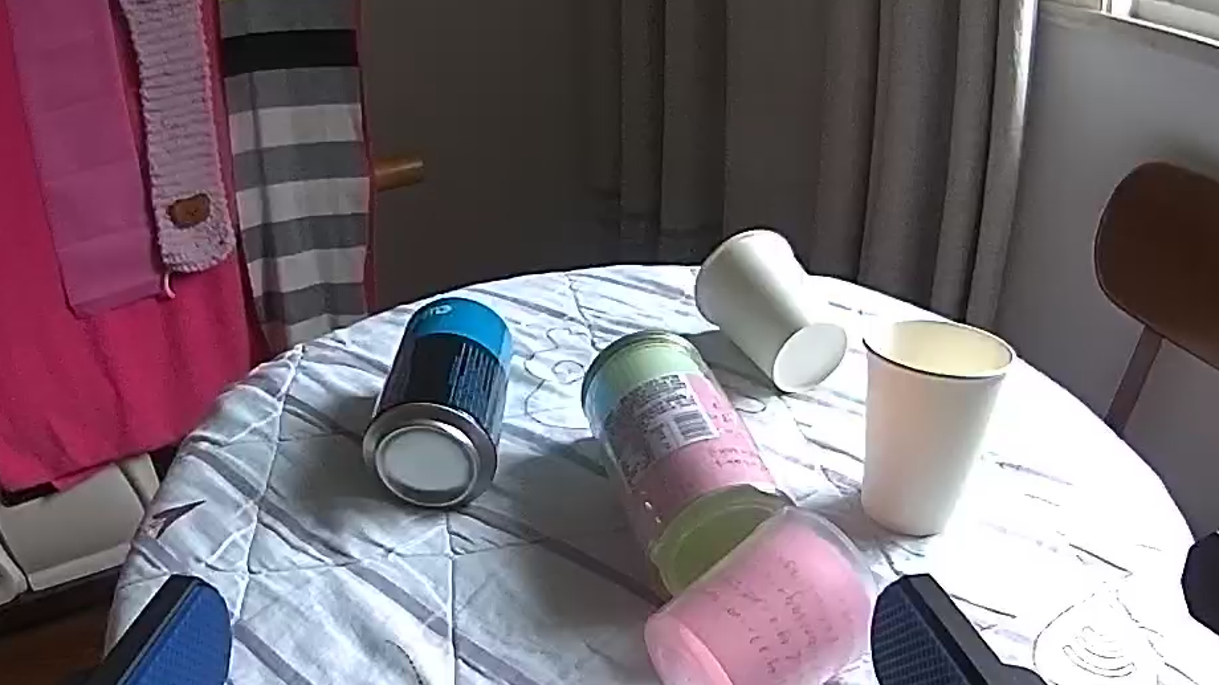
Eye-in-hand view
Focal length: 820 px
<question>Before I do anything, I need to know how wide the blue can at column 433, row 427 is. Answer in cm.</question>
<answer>About 6.0 cm across.</answer>
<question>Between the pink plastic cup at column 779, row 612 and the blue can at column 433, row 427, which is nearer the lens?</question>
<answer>The pink plastic cup is closer to the camera.</answer>
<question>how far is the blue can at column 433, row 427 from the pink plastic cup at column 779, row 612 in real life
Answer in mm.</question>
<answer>Just about 182 mm.</answer>
